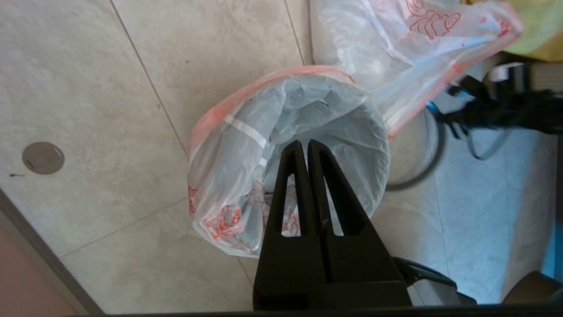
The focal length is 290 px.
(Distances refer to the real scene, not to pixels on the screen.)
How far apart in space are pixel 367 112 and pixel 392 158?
18.50 inches

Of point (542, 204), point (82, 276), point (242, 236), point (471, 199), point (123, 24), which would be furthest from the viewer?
point (542, 204)

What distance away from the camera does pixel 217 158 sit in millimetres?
325

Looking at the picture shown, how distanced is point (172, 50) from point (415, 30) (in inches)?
18.40

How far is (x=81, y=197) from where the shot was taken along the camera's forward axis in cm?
55.0

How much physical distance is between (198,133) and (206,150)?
0.127ft

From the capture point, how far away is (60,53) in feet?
1.621

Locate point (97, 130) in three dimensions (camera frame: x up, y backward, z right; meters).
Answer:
(0.057, -0.537, -0.346)

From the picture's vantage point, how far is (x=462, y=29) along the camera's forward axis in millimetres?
511

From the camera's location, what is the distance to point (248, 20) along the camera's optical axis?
573 millimetres

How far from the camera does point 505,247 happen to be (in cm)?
110.4

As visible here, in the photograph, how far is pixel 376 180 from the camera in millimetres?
410

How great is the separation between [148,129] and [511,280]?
4.803 feet

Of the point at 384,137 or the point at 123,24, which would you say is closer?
the point at 384,137

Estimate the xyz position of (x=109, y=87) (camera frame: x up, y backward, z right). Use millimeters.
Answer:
(136, -528, -320)

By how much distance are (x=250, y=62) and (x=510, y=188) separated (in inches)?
40.71

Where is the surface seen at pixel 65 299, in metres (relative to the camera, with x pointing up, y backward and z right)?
(-0.256, -0.528, -0.403)

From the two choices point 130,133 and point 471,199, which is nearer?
point 130,133

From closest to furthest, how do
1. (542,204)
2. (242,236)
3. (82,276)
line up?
(242,236)
(82,276)
(542,204)

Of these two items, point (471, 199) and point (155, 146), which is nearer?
point (155, 146)

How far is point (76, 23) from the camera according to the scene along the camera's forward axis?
49.2 cm

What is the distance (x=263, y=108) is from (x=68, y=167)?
1.435 feet

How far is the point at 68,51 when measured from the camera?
1.630ft
